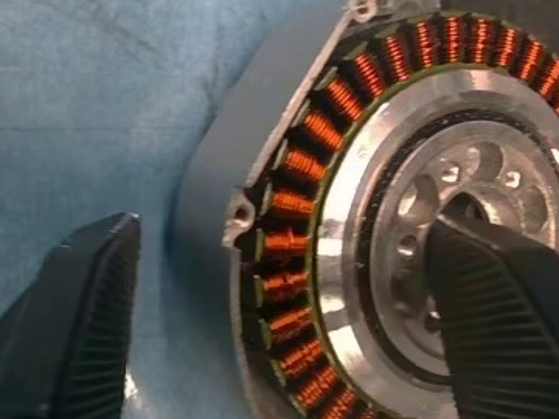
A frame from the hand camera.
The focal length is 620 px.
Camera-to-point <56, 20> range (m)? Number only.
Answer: 0.099
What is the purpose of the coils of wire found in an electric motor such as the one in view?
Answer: They carry electric current to produce the magnetic field that drives the motor.
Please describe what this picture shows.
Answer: The picture shows a partly visible metal assembly with a ring of copper-coloured wire coils around a shiny round centre, resting on a blue surface, with dark ridged gripper fingers at the left and right.
